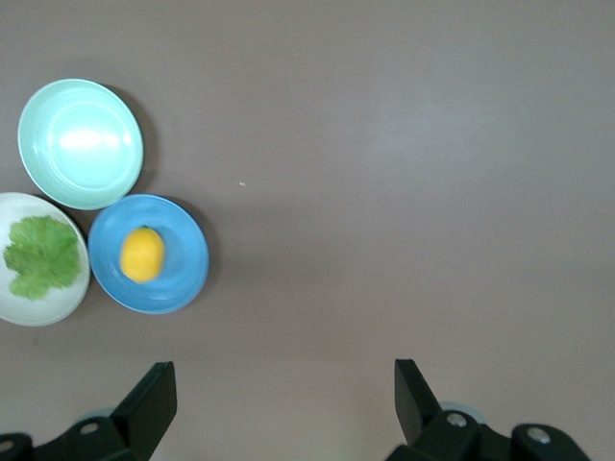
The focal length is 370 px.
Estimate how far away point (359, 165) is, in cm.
57.7
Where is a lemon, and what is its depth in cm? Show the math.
Position in the image: (141, 258)
Opposite edges: (137, 282), (147, 227)
Apparent size = √((147 - 137)² + (282 - 227)²) = 56 px
True size ≈ 8.6 cm
Distance = focal length · true size / apparent size = 370 · 8.6 / 56 = 56.8 cm
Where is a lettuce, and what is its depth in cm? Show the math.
Position in the image: (41, 254)
Opposite edges: (38, 217), (44, 295)
Apparent size = √((44 - 38)² + (295 - 217)²) = 78 px
True size ≈ 13.4 cm
Distance = focal length · true size / apparent size = 370 · 13.4 / 78 = 63.6 cm
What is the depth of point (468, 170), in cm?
56.8
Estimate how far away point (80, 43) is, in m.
0.57
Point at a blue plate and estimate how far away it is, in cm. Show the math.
Position in the image: (180, 280)
Opposite edges: (89, 254), (208, 254)
Apparent size = 208 - 89 = 119 px
True size ≈ 19.5 cm
Distance = focal length · true size / apparent size = 370 · 19.5 / 119 = 60.6 cm
